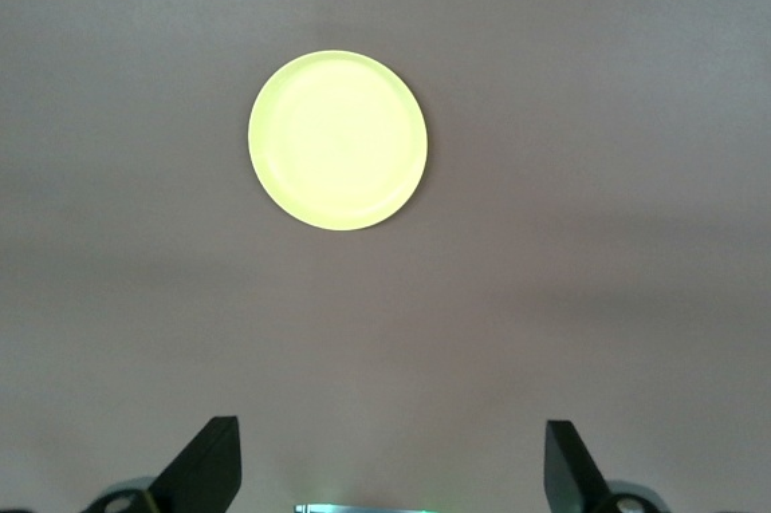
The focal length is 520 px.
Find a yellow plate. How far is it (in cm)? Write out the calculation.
Location: (338, 127)
Endpoints: (337, 51), (337, 229)
Apparent size = 229 − 51 = 178 px
Physical size ≈ 18.4 cm
Depth = focal length × physical size ÷ apparent size = 520 × 18.4 ÷ 178 = 53.8 cm
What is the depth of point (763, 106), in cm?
54.2
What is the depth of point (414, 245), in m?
0.586
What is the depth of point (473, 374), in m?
0.635
